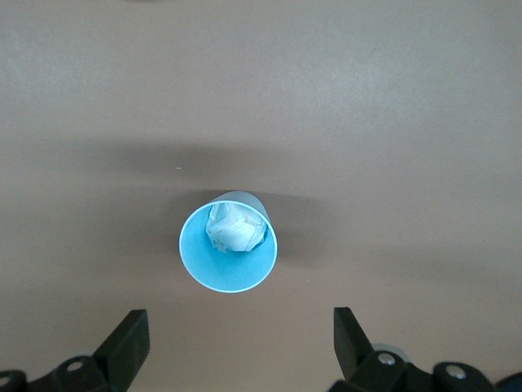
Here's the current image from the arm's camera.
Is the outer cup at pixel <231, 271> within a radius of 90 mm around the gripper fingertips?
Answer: Nope.
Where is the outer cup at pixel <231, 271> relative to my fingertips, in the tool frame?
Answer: Left by 17 mm / down by 20 mm / forward by 117 mm.
